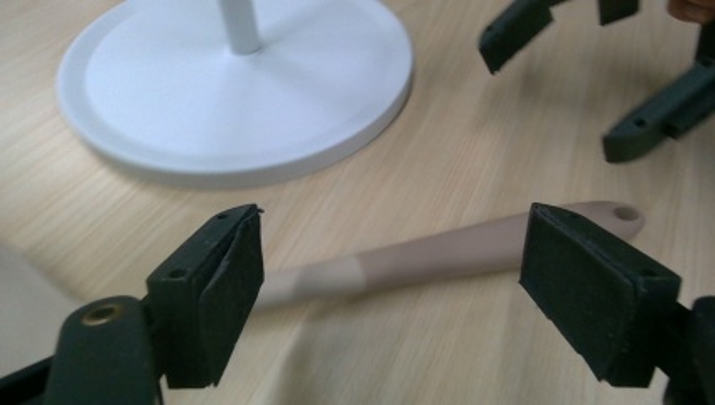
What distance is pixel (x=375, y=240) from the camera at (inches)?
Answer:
~6.2 in.
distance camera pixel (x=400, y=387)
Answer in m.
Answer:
~0.125 m.
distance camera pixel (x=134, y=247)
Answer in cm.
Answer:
~15.2 cm.
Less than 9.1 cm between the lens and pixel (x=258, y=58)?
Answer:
Nope.
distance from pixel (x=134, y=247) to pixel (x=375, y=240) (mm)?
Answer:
~102 mm.
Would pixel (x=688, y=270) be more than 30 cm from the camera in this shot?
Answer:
Nope.
